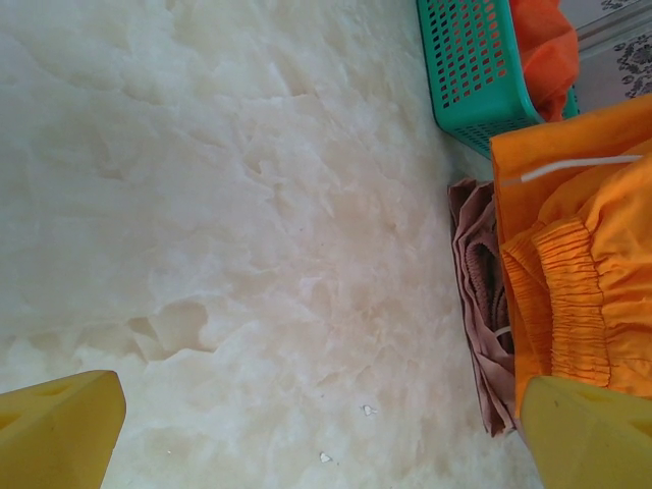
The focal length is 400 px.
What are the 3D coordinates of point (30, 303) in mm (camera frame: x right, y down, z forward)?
(-109, 21, 150)

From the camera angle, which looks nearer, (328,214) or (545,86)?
(328,214)

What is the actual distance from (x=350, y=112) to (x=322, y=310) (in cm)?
17.2

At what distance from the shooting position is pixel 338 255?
0.291 meters

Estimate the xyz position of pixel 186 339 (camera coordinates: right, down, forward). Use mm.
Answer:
(-64, 44, 193)

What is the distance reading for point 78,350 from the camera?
6.25 inches

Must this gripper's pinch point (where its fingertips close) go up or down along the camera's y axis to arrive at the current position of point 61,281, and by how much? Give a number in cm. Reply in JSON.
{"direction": "up", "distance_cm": 2.1}

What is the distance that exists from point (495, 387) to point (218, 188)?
1.196 feet

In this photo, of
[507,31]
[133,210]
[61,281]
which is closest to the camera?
[61,281]

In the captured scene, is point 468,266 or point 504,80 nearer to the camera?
point 504,80

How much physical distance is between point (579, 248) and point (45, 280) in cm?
36.3

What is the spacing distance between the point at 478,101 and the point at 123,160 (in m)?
0.362

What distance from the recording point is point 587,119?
0.342 m

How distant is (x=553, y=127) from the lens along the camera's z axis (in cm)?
35.5

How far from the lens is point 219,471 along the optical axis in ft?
0.634

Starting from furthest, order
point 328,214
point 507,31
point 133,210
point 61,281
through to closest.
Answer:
point 507,31
point 328,214
point 133,210
point 61,281

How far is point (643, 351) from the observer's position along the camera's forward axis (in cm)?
31.4

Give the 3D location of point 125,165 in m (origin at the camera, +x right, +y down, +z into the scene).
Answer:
(-0.091, -0.039, 0.187)

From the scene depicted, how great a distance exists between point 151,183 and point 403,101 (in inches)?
11.99

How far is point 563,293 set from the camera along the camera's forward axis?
1.136 ft

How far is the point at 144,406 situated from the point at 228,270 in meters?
0.078

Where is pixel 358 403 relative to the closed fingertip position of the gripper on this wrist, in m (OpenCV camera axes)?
(0.026, 0.074, 0.183)

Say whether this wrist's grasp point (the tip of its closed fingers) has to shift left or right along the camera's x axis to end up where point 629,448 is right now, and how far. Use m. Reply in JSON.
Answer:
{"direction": "right", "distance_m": 0.049}

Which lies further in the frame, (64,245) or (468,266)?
(468,266)

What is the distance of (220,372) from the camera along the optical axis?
0.667 feet

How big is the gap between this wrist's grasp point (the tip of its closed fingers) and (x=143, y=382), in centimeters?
11.5

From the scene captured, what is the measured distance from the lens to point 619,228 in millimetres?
309
